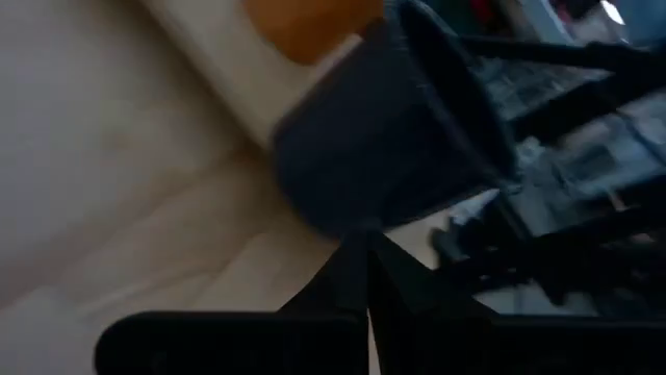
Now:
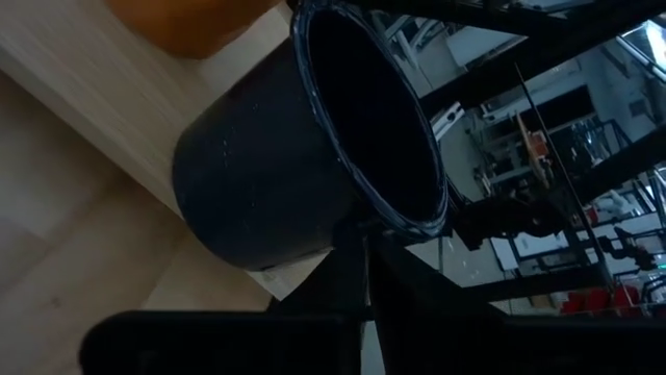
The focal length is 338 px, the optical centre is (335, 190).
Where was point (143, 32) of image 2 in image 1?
[274, 40]
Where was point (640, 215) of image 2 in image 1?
out of view
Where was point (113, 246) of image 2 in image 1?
[231, 196]
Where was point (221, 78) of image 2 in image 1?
hidden
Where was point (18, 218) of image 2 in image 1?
[175, 158]
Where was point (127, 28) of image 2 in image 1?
[263, 38]
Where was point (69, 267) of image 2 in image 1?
[200, 201]
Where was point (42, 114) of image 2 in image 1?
[197, 95]
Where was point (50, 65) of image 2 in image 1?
[217, 50]
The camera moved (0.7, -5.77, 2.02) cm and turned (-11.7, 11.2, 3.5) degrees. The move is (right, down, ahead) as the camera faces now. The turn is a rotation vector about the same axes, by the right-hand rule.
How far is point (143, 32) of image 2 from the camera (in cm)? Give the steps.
In image 1: (274, 40)
Lens distortion: small
With the camera's turn undone = (274, 40) rotated by (11.7, -11.2, -3.5) degrees = (176, -59)
Parallax in y = -59 - 32 = -91 px
Pixels from centre = -59 - 190 = -249 px
Depth = (focal length · move down - pixels from centre · move ahead) / parallax = (338 · (-5.77) - (-249) · 2.02) / (-91) = (-1950.26 - (-502.98)) / (-91) = -1447.28 / (-91) = 15.9 cm
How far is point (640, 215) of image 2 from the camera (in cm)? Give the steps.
In image 1: out of view, so can't triangulate
Estimated depth ≈ 344.8 cm
